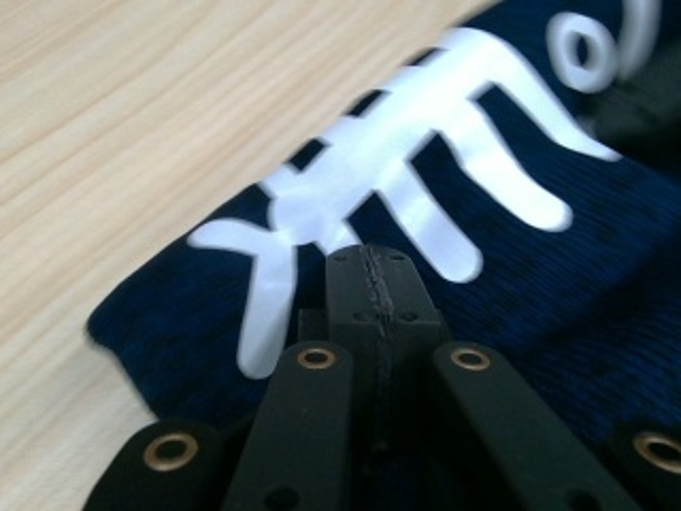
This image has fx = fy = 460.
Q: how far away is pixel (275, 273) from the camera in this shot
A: Approximately 0.096 m
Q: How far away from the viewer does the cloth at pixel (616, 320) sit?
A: Approximately 0.092 m
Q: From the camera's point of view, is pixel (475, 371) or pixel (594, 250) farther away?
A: Pixel (594, 250)
